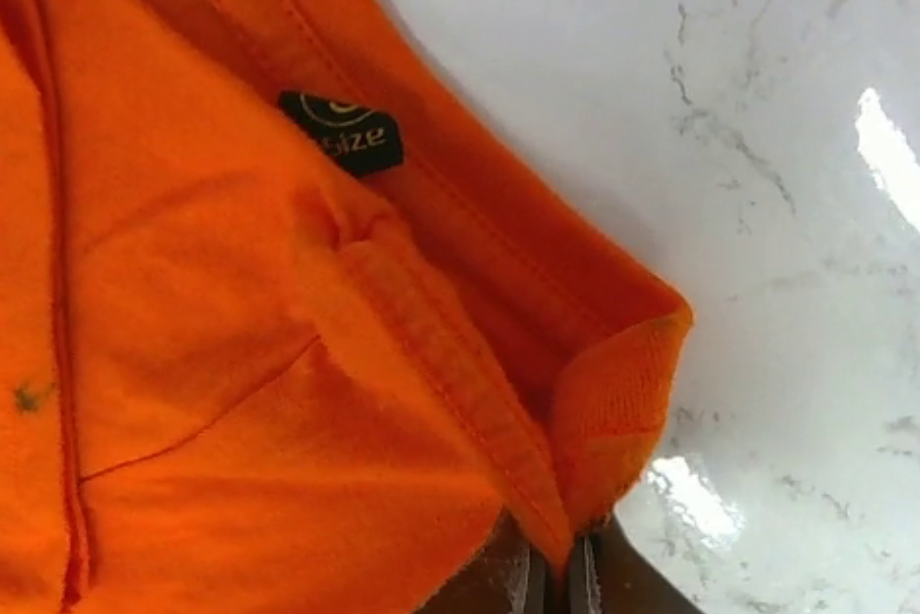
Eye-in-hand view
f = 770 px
Along where the gripper points, the separation between its tips and the orange cloth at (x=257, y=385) is 2 cm.
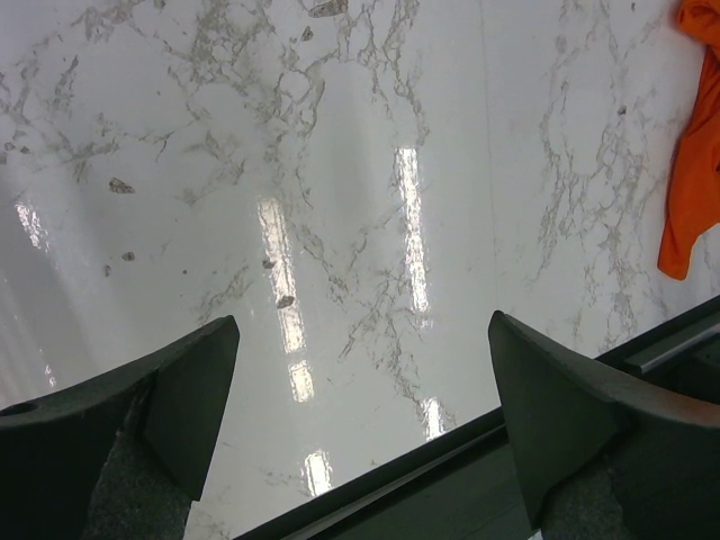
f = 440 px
Along where the gripper points, the separation between its tips and the orange cloth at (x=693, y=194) is 25 cm.
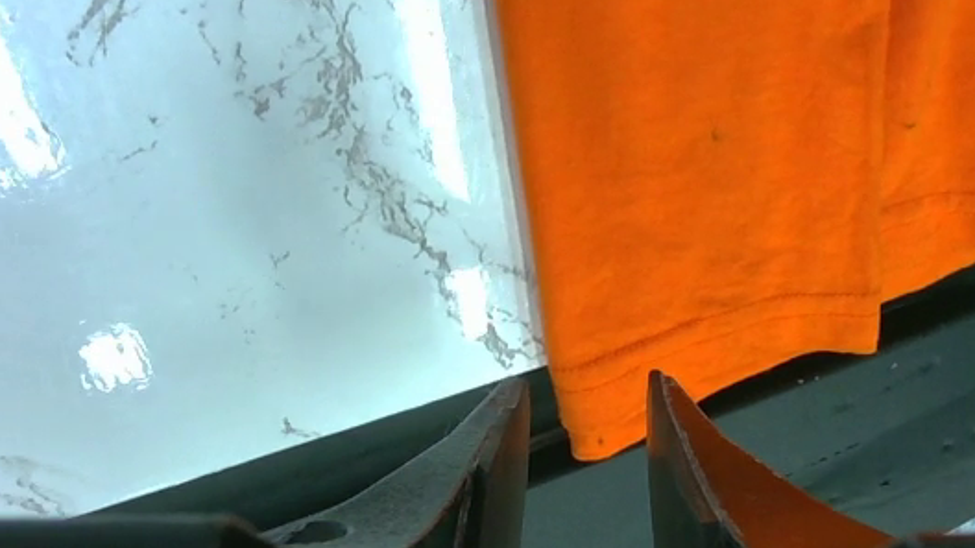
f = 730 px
Along where the gripper points, the separation between its tips and the orange cloth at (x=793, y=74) is 8 cm.
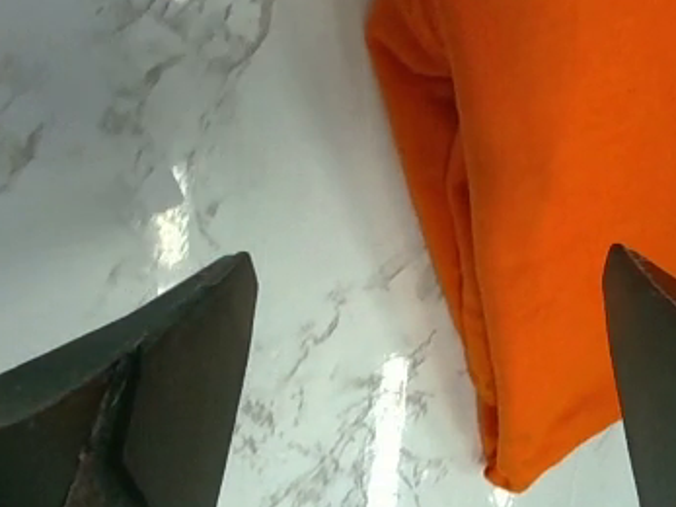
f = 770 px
Along where the gripper points, the separation between its tips and the orange cloth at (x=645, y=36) is 6 cm.
